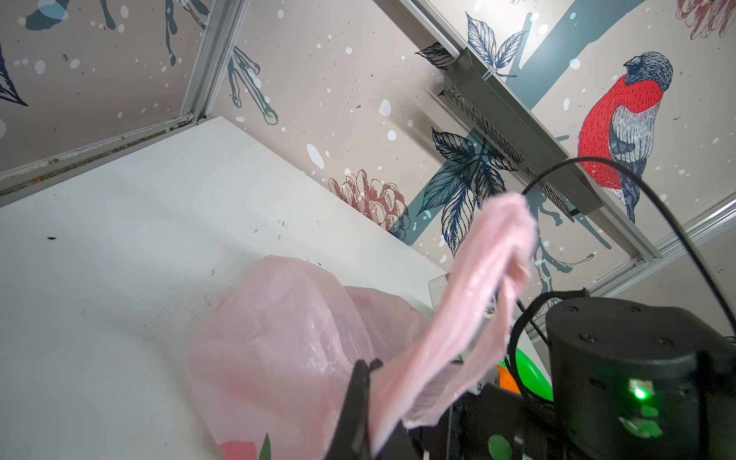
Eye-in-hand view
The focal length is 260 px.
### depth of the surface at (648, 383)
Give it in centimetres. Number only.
10.8

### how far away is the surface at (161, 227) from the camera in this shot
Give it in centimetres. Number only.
33.5

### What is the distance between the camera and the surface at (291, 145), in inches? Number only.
25.6

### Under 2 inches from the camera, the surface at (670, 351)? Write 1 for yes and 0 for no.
0

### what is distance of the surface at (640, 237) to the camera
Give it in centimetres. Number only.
70.3

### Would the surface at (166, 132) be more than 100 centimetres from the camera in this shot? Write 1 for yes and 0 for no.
0

